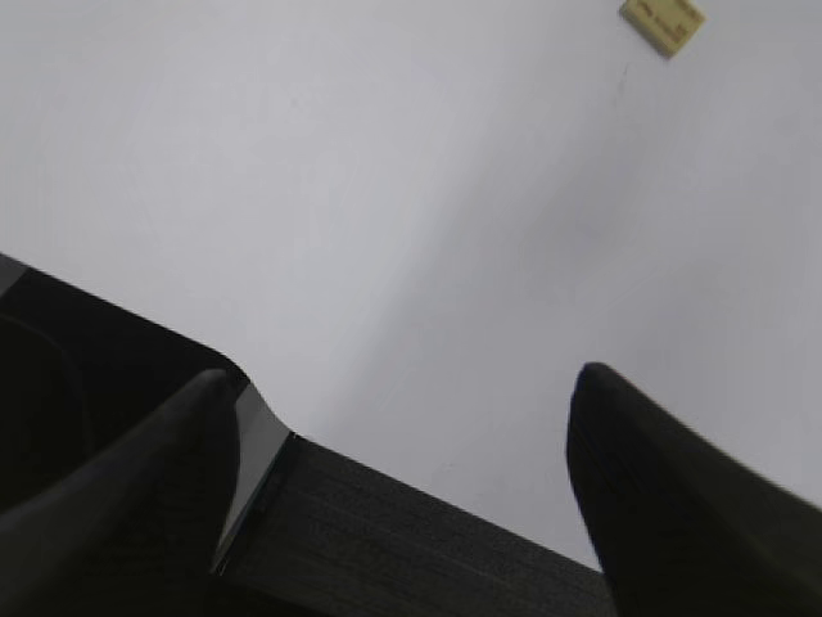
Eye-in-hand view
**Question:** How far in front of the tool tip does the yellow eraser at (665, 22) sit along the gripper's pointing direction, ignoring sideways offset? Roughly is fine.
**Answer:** 8 inches

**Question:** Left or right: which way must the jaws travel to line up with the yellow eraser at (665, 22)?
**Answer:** right

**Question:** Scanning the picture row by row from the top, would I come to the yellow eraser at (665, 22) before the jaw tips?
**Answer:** yes

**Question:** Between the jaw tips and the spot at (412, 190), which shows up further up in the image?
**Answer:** the spot at (412, 190)

